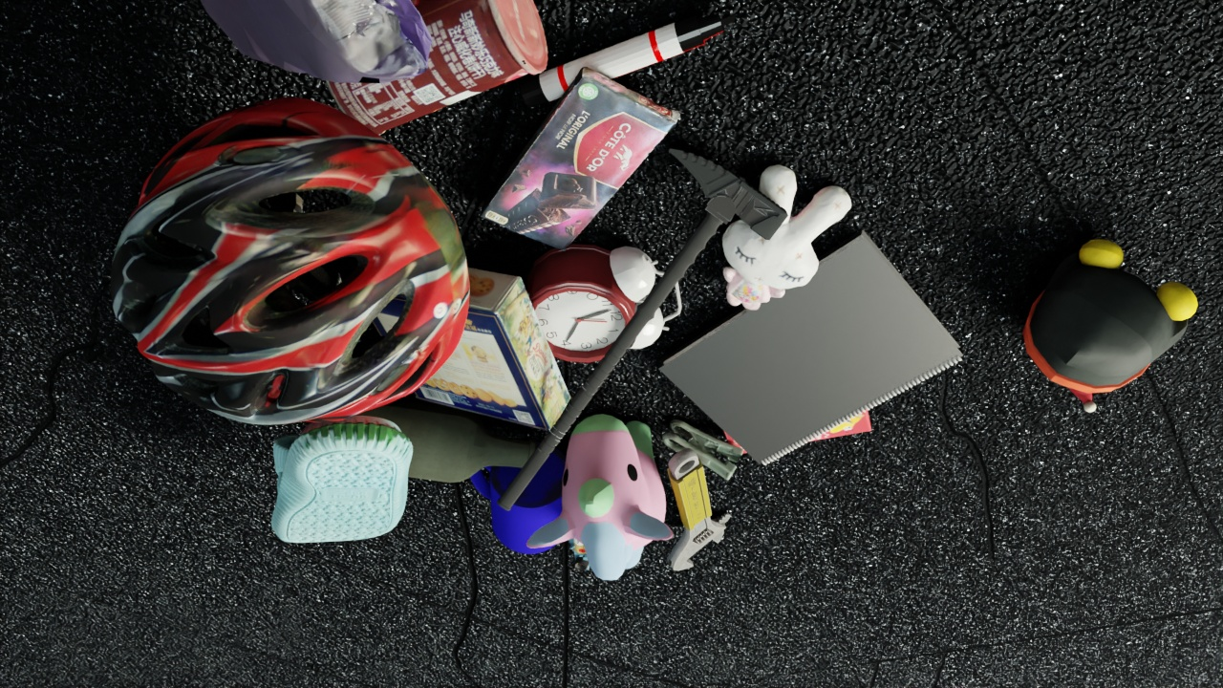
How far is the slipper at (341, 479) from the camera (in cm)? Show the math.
Edge pixels: (273, 458), (412, 458)
Actual span across the view ≈ 11.8 cm
Span in the image = 412 − 273 = 139 px
Focal length ≈ 880 px
Distance from the camera = focal length × actual span ÷ span in the image = 880 × 11.8 ÷ 139 = 74.7 cm
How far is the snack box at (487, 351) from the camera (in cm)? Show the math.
Edge pixels: (428, 379), (562, 412)
Actual span across the view ≈ 11.2 cm
Span in the image = √((562 − 428)² + (412 − 379)²) = 138 px
Distance from the camera = focal length × actual span ÷ span in the image = 880 × 11.2 ÷ 138 = 71.4 cm
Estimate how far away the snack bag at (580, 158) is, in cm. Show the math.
Edge pixels: (636, 92), (530, 239)
Actual span across the view ≈ 12.8 cm
Span in the image = √((636 − 530)² + (239 − 92)²) = 181 px
Distance from the camera = focal length × actual span ÷ span in the image = 880 × 12.8 ÷ 181 = 62.2 cm
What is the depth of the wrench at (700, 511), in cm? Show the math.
Edge pixels: (688, 448), (688, 569)
Actual span across the view ≈ 12.2 cm
Span in the image = 569 − 448 = 121 px
Distance from the camera = focal length × actual span ÷ span in the image = 880 × 12.2 ÷ 121 = 88.7 cm
